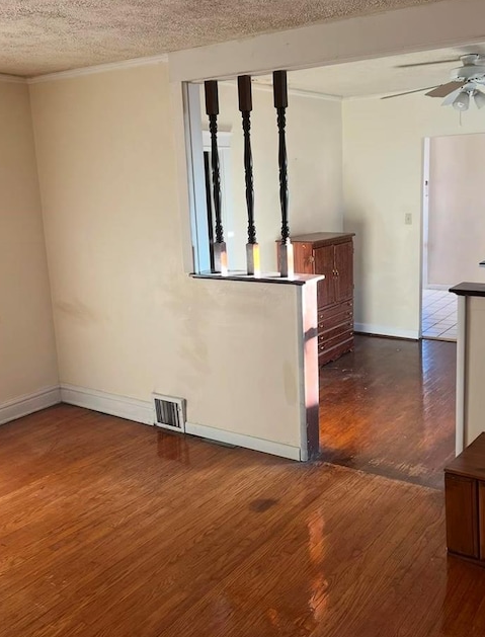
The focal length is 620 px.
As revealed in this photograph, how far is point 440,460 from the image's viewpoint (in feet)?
11.3

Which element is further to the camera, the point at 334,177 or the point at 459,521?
the point at 334,177

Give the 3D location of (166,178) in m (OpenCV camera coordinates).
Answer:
(-0.46, -0.84, 3.74)

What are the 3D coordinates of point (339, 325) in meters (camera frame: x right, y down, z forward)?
(0.88, 0.06, 5.60)

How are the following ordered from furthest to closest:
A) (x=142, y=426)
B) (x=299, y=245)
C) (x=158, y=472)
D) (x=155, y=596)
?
(x=299, y=245) > (x=142, y=426) > (x=158, y=472) > (x=155, y=596)

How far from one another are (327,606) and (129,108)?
295 cm

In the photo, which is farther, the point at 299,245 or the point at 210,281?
the point at 299,245

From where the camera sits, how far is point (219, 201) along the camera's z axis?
147 inches

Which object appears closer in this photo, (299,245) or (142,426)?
(142,426)

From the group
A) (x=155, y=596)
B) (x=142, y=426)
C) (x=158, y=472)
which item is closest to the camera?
(x=155, y=596)

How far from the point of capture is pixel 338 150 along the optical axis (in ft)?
19.8

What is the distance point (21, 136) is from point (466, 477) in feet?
11.6

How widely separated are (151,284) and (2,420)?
1433mm

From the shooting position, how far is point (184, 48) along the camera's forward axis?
342cm

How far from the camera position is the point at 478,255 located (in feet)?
25.8

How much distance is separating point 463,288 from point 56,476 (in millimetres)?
2375

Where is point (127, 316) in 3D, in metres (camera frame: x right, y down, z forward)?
(-0.76, -0.02, 4.18)

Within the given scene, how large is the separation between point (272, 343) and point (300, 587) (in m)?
1.40

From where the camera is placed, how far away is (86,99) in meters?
4.00

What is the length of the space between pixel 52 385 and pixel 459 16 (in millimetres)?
3586

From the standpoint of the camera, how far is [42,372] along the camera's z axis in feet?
15.1

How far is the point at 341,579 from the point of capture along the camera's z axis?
2477 mm

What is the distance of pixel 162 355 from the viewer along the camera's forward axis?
4049 millimetres
